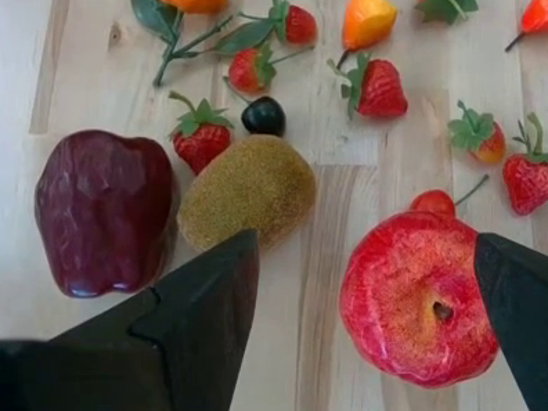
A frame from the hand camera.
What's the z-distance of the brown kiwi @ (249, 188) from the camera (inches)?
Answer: About 8.4 in
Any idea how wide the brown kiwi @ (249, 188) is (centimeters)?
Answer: About 6.7 cm
